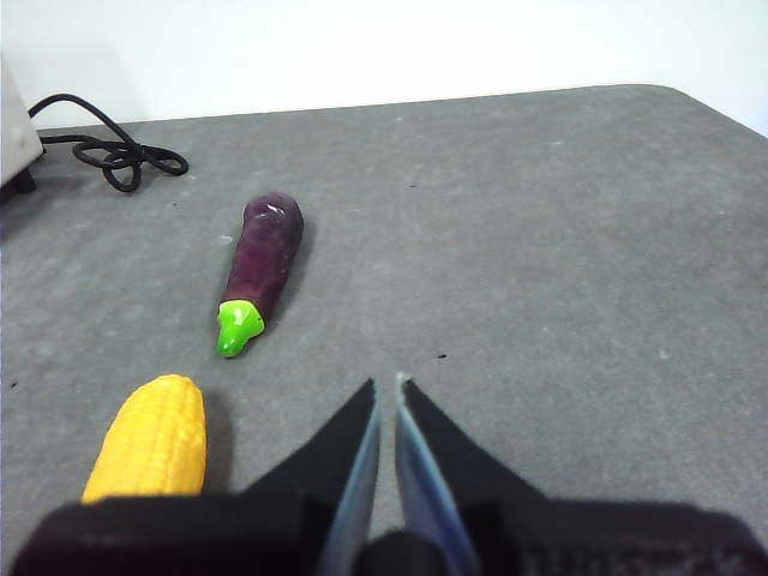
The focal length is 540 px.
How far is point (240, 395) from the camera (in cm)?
29.6
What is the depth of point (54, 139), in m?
0.62
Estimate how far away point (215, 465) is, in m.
0.26
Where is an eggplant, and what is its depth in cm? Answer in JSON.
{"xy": [273, 221], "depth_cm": 38.2}
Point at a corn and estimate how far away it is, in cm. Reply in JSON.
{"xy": [153, 449], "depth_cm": 21.8}
